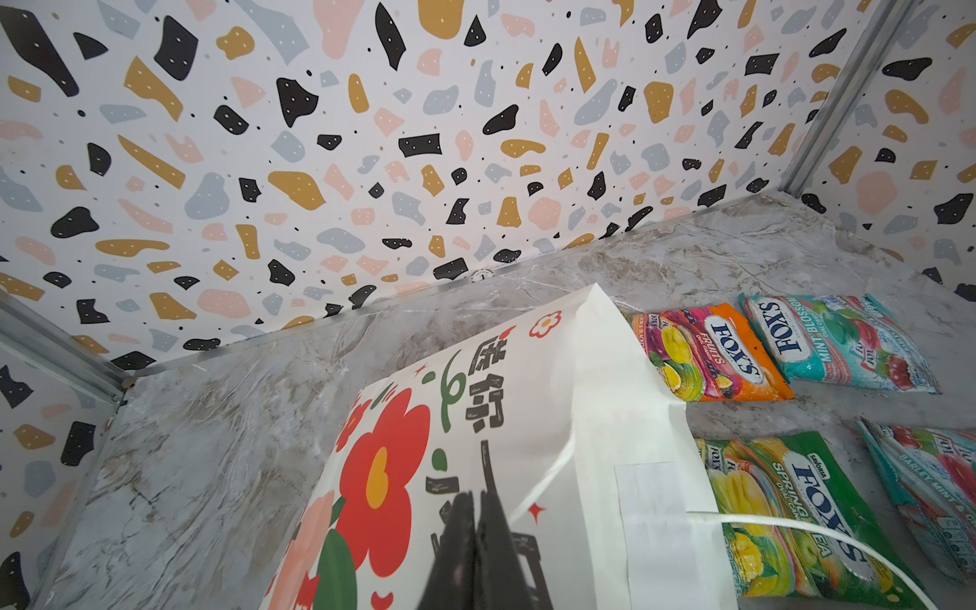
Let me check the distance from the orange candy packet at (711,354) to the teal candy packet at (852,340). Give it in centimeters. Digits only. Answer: 14.7
